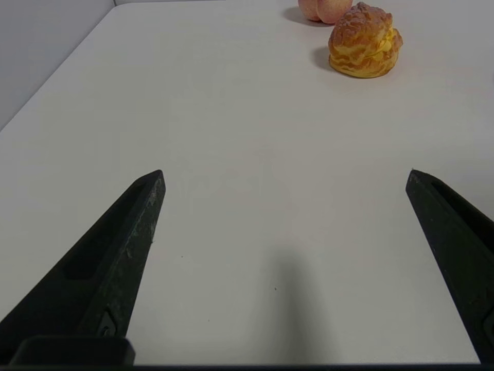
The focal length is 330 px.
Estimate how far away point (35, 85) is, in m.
0.356
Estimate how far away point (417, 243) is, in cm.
20.7
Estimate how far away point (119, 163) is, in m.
0.270
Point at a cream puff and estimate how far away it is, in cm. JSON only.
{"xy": [365, 41], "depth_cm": 32.5}
